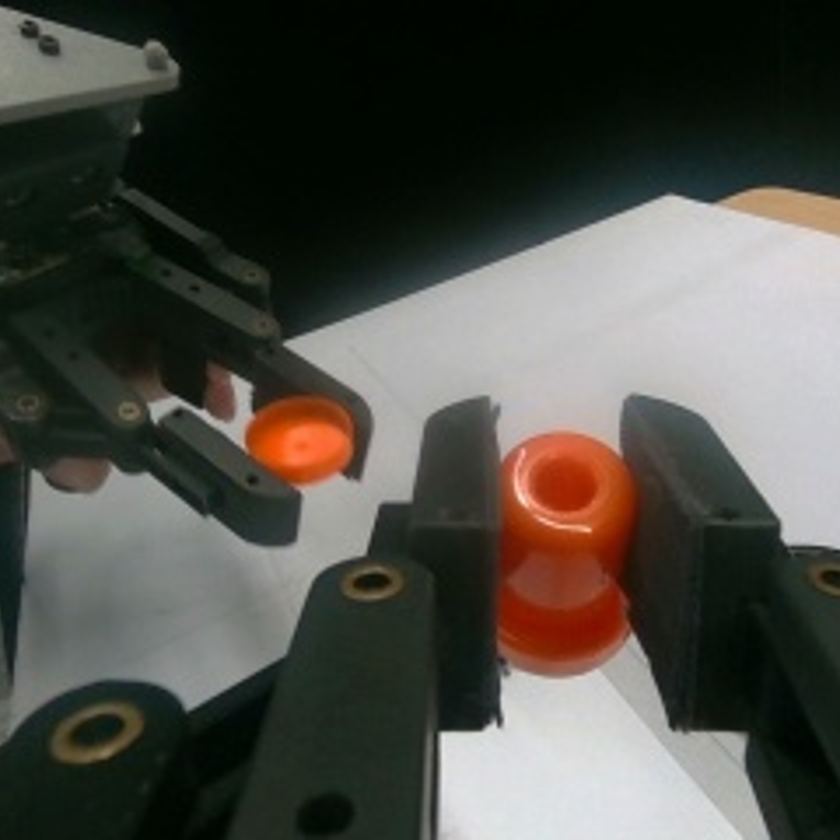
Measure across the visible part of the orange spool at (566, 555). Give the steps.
Actual size ≈ 3.1 cm
Edges: (563, 674), (570, 432)
Size in the image = sqrt((570 - 563)^2 + (674 - 432)^2) = 242 px
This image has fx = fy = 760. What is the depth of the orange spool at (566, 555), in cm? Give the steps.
Distance = focal length * actual size / size in the image = 760 * 3.1 / 242 = 9.7 cm
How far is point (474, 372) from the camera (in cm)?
43.0
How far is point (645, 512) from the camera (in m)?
0.088
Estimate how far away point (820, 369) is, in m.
0.360
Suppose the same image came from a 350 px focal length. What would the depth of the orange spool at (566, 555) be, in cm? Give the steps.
Distance = focal length * actual size / size in the image = 350 * 3.1 / 242 = 4.5 cm
